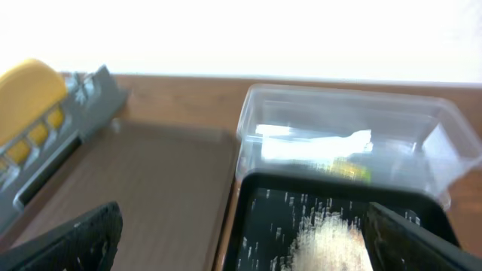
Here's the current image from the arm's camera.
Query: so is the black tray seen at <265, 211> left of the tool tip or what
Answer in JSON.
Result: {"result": false}
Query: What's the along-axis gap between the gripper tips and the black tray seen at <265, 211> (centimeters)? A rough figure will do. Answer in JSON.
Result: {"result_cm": 22}
